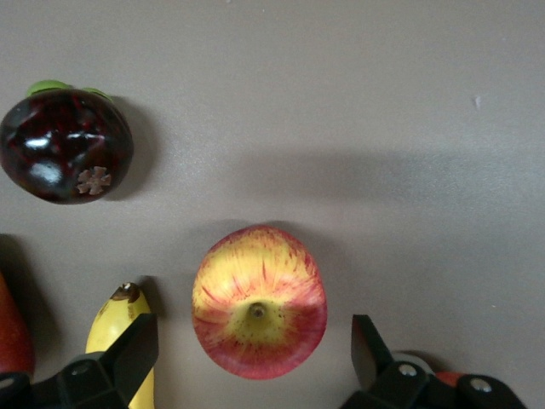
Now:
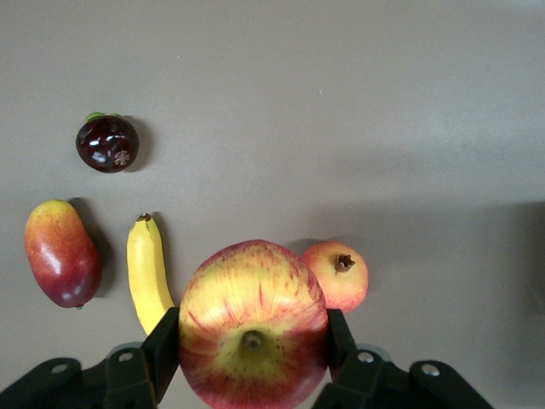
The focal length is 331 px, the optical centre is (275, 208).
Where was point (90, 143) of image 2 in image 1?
[29, 142]
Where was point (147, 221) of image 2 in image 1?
[132, 303]
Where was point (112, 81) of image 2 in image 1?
[97, 28]
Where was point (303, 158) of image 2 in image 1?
[427, 213]
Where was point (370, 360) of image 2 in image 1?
on the gripper
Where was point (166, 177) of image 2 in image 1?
[176, 218]
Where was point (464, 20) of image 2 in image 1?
out of view
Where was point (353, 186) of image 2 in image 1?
[504, 271]
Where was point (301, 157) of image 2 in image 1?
[424, 211]
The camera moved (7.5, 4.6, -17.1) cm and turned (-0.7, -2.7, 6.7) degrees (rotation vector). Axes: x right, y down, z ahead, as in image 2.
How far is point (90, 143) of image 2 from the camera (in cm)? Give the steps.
Match in image 1: (29, 142)
Lens distortion: small
Corrected for the turn = (29, 142) rotated by (0.7, 2.7, -6.7) degrees = (46, 167)
Disparity in x = 46 - 90 = -44 px
Pixels from centre = 46 - 275 = -229 px
Depth = (focal length × move right - pixels from centre × move ahead) / disparity = (331 × 7.5 - (-229) × (-17.1)) / (-44) = (2482.5 - 3915.9) / (-44) = -1433.4 / (-44) = 32.6 cm
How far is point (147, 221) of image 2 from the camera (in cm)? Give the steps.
Match in image 1: (132, 303)
Lens distortion: small
Corrected for the turn = (132, 303) rotated by (0.7, 2.7, -6.7) degrees = (162, 312)
Disparity in y = 312 - 221 = 91 px
Pixels from centre = 312 - 208 = 104 px
Depth = (focal length × move down - pixels from centre × move ahead) / disparity = (331 × 4.6 - 104 × (-17.1)) / 91 = (1522.6 - (-1778.4)) / 91 = 3301 / 91 = 36.3 cm
